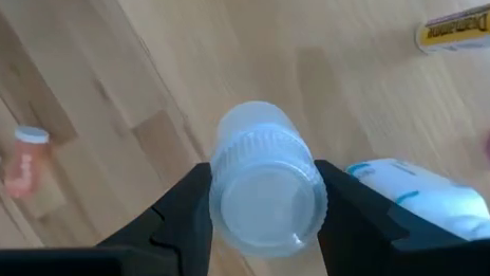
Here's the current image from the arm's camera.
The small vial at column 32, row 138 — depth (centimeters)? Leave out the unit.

30.0

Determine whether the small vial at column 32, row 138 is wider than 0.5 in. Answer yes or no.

Yes

